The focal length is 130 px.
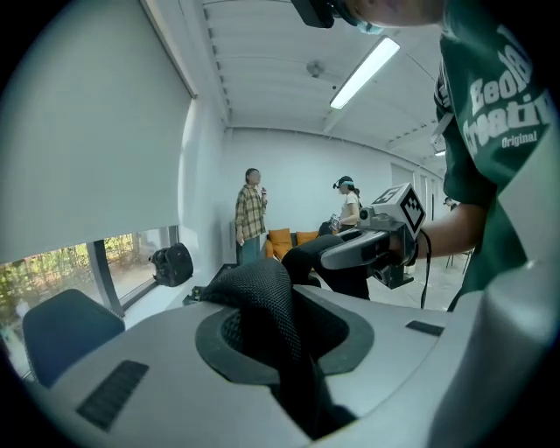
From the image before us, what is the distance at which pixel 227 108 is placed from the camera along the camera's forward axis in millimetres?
2336

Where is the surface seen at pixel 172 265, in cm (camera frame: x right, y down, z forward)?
(-113.3, 46.4, 110.2)

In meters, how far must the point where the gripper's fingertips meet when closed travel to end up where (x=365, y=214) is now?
0.194

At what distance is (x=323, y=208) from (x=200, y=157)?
2755 mm

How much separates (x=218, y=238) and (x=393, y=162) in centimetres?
556.6

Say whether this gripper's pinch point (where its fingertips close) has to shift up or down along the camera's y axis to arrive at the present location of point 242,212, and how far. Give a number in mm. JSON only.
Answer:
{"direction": "up", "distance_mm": 180}

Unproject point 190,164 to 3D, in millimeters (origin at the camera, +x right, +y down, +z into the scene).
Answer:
(-1271, -792, 1531)

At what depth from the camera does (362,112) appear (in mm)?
2629

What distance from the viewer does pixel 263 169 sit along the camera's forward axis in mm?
2886

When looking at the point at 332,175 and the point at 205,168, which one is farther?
the point at 332,175

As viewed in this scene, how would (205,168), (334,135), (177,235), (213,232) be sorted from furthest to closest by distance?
(334,135) → (213,232) → (205,168) → (177,235)

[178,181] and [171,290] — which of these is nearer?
[171,290]

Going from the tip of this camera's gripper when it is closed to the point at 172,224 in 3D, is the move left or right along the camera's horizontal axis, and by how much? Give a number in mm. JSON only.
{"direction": "left", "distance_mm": 1326}

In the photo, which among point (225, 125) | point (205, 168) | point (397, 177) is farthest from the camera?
point (397, 177)

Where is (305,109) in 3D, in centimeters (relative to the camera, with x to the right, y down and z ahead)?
(58.9, -275.7, 266.4)

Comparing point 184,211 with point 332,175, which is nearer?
point 184,211

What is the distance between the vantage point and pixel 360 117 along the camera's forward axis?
283.1 cm

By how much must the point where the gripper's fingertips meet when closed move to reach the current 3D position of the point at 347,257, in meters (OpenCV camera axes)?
(0.085, -0.002, 0.061)

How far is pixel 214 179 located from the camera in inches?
91.65

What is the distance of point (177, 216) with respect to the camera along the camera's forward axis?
4.655 feet

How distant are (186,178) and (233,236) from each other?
1618mm

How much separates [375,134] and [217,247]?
5257mm

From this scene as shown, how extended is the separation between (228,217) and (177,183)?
151.3cm

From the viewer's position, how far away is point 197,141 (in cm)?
151.6

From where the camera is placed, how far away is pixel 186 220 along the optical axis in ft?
4.996

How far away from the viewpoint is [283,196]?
300.8 cm

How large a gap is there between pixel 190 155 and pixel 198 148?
148mm
